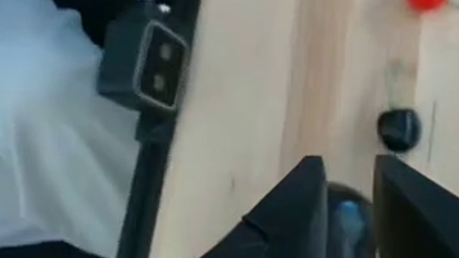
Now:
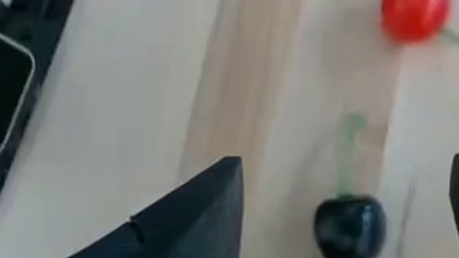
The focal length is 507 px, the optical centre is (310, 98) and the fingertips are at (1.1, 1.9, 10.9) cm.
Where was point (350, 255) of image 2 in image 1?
[400, 143]
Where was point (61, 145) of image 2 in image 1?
[208, 100]
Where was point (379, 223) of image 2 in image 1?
[417, 123]
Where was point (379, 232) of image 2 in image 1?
[417, 129]
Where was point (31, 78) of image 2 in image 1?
[185, 59]
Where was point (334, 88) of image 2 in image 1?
[380, 45]
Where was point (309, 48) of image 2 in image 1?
[361, 22]
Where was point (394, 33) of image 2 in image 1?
[416, 6]
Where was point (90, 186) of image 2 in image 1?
[231, 122]
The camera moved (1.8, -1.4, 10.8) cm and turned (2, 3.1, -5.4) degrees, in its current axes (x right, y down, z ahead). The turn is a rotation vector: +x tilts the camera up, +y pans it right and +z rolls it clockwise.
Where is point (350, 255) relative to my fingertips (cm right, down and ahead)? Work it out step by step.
Same point in image 1: (400, 143)
Lens distortion: small
Without the rotation = (400, 143) rotated by (-2, -3.1, 5.4) degrees = (367, 167)
Disparity in y = 167 - 255 = -88 px
Pixels from centre = 167 - 98 = 69 px
Depth = (focal length * move down - pixels from centre * move ahead) / disparity = (507 * (-1.4) - 69 * 10.8) / (-88) = (-709.8 - 745.2) / (-88) = -1455 / (-88) = 16.5 cm
Right of the camera = (x - centre x) * depth / focal length = (350 - 310) * 16.5 / 507 = 1.3 cm
Down from the camera = (y - centre y) * depth / focal length = (255 - 98) * 16.5 / 507 = 5.1 cm
From the fingertips = (right, down, depth) - fingertips = (1.3, 5.1, 16.5) - (1.1, 1.9, 10.9) = (0.2, 3.2, 5.6) cm
If I closed now, would that point be between the fingertips? no
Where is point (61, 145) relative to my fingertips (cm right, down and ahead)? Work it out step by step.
Same point in image 1: (208, 100)
Lens distortion: small
Without the rotation = (208, 100) rotated by (-2, -3.1, 5.4) degrees = (179, 107)
Disparity in x = 179 - 61 = 118 px
Pixels from centre = 179 - 310 = -131 px
Depth = (focal length * move right - pixels from centre * move ahead) / disparity = (507 * 1.8 - (-131) * 10.8) / 118 = (912.6 - (-1414.8)) / 118 = 2327.4 / 118 = 19.7 cm
Right of the camera = (x - centre x) * depth / focal length = (61 - 310) * 19.7 / 507 = -9.7 cm
Down from the camera = (y - centre y) * depth / focal length = (145 - 98) * 19.7 / 507 = 1.8 cm
From the fingertips = (right, down, depth) - fingertips = (-9.7, 1.8, 19.7) - (1.1, 1.9, 10.9) = (-10.8, -0.1, 8.8) cm
If I closed now, would that point be between the fingertips? no
